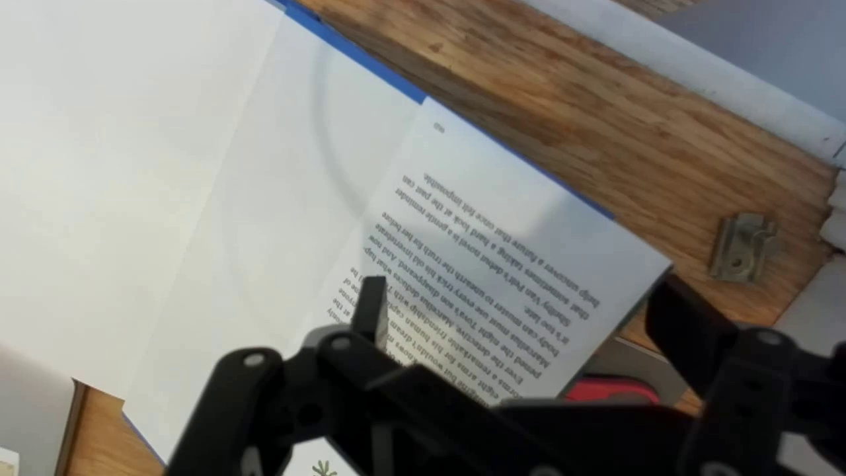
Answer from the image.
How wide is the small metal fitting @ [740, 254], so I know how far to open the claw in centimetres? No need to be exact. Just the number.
3
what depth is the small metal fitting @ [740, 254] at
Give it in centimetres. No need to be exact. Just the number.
24
